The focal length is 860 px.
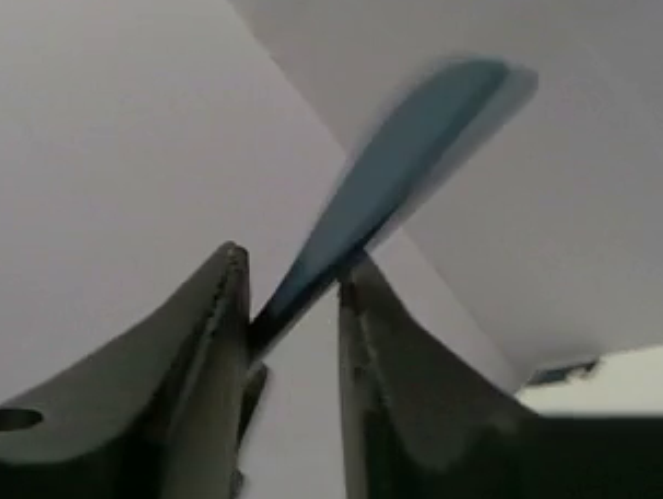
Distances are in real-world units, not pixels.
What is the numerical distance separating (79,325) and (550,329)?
20.64 inches

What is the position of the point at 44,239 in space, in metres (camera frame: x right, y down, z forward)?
(-0.293, -0.011, 0.875)

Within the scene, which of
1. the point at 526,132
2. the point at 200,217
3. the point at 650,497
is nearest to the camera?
the point at 650,497

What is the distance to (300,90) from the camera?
1.06m

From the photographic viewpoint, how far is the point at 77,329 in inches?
34.22

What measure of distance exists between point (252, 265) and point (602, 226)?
378mm

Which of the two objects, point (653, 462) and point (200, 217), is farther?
point (200, 217)

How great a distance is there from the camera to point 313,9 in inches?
37.12

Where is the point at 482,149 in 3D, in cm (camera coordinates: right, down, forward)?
(15.9, -10.6, 90.0)

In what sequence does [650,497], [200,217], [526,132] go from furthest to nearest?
[200,217], [526,132], [650,497]

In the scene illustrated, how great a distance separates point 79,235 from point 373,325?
83.0 centimetres

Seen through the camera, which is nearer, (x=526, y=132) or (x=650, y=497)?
(x=650, y=497)

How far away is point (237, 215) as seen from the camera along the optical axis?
97.5 cm

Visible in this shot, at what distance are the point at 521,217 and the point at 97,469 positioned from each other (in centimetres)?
88.1

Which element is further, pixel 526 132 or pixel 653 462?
pixel 526 132

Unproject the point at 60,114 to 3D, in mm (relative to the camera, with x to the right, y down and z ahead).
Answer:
(-292, -145, 912)

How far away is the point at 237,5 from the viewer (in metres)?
1.04

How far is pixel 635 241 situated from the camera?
0.83 metres

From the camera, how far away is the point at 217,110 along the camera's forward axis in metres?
1.00

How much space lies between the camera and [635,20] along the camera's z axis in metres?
0.68

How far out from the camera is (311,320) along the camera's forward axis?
985 millimetres

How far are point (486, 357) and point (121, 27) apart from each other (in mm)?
593

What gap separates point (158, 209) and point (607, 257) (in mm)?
475
